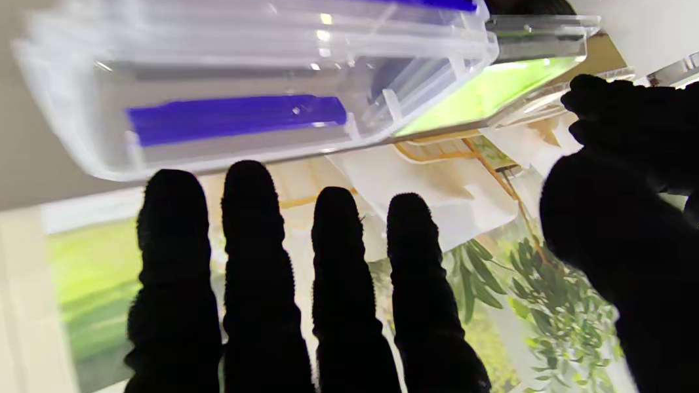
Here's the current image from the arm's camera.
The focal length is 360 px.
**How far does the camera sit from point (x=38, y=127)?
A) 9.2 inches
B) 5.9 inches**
A

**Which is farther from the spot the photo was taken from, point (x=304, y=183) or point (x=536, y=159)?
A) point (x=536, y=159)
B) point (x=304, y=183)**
A

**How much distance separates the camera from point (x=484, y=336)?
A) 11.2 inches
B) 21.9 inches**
B

